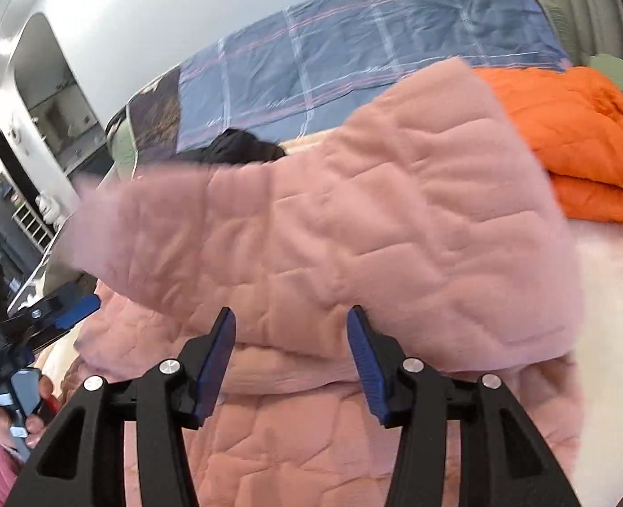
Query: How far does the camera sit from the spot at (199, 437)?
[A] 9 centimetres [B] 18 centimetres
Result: B
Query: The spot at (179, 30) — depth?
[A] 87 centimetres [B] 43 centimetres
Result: A
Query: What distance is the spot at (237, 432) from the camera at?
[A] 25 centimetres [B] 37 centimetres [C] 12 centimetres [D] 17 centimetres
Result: D
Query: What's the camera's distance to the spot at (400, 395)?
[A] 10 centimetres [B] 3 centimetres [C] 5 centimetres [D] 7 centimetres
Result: D
